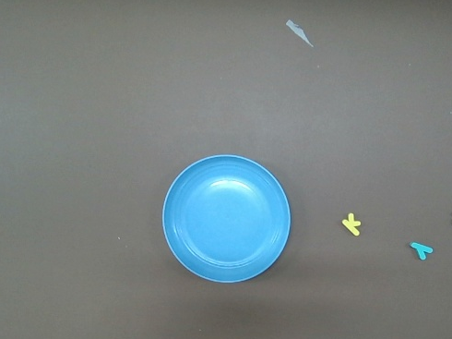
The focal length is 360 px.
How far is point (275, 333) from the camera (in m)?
0.59
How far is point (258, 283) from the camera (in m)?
0.58
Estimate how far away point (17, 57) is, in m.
0.56
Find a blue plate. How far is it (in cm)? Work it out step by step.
Location: (226, 204)
Endpoints: (163, 218), (290, 218)
Apparent size = 290 − 163 = 127 px
Physical size ≈ 19.5 cm
Depth = focal length × physical size ÷ apparent size = 360 × 19.5 ÷ 127 = 55.3 cm
